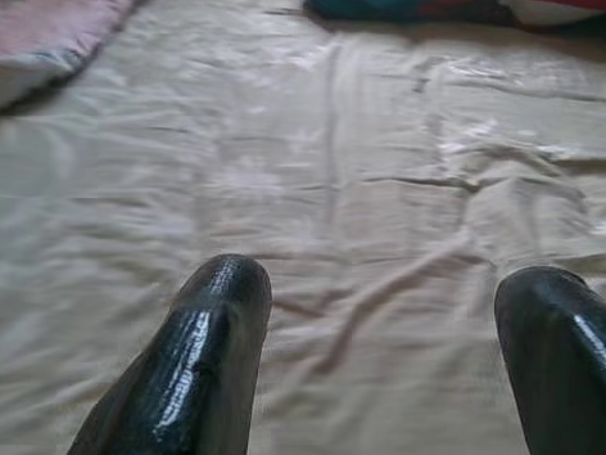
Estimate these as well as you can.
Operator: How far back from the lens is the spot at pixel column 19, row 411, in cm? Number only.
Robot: 34.3
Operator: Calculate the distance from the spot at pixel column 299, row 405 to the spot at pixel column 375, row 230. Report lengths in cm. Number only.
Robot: 21.0
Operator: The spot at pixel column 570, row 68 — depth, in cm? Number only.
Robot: 84.0
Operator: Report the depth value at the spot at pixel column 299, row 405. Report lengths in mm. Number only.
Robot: 353
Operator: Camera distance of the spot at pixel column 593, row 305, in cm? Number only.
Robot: 7.5
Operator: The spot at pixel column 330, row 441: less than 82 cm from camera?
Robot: Yep
